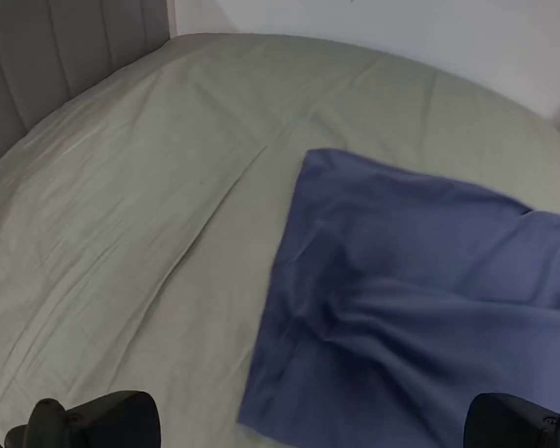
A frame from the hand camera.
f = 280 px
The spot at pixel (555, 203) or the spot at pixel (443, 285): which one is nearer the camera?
spot at pixel (443, 285)
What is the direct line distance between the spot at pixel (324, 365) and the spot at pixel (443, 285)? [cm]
14.3
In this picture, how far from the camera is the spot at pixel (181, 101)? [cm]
46.6
